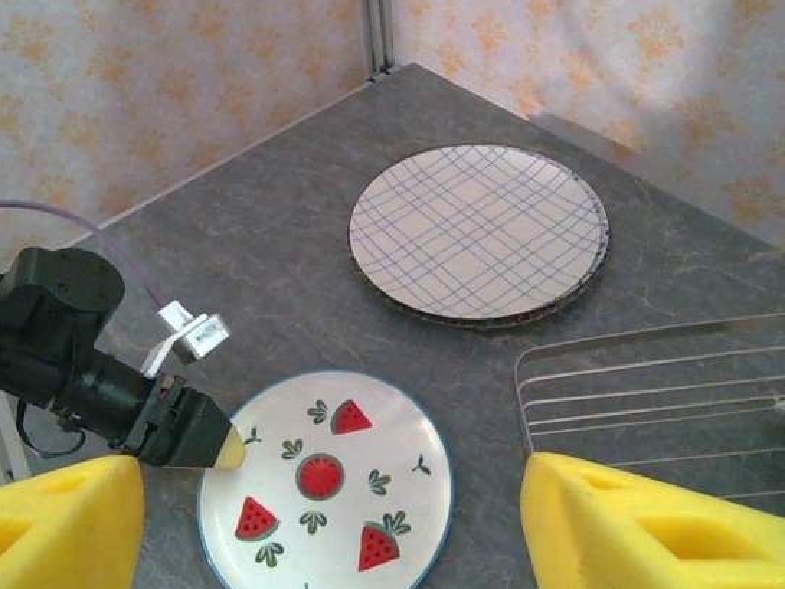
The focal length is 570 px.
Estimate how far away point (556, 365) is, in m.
0.505
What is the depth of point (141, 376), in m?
0.428
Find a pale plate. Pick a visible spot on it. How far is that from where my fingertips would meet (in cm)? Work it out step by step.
Where the fingertips would meet: pixel (332, 480), depth ~ 9.3 cm
Pale plate: pixel (300, 572), depth ~ 41.3 cm
Forward = object depth - fingertip depth = 41.3 - 9.3 = 32.0 cm
Right of the fingertips ~ -2.2 cm
Down from the fingertips ~ 18.9 cm
Total distance = sqrt(forward**2 + right**2 + down**2) = sqrt(32.0**2 + (-2.2)**2 + 18.9**2) = 37.2 cm
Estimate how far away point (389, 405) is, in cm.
48.4
